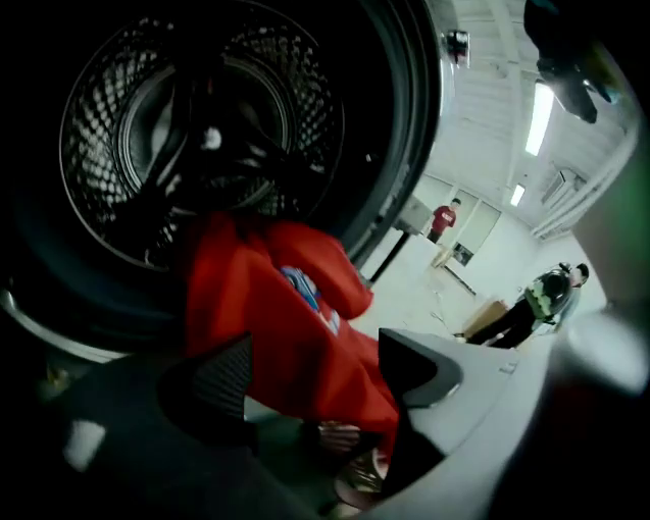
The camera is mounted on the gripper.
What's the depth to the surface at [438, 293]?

roughly 228 centimetres

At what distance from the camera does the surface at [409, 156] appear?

roughly 17 centimetres

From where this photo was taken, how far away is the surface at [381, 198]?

roughly 19 centimetres

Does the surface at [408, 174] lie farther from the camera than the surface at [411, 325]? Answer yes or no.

no

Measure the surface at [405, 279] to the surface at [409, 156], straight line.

roughly 229 centimetres

